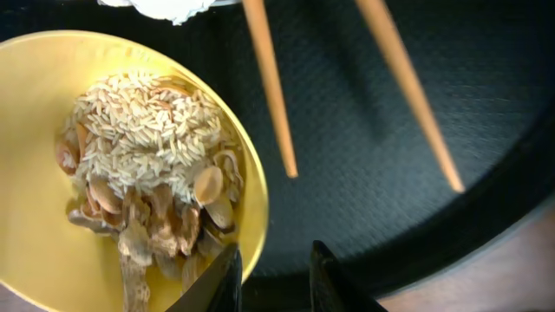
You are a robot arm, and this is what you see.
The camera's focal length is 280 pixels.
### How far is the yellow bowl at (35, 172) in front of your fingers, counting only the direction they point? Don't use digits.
Five centimetres.

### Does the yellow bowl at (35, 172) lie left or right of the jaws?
Left.

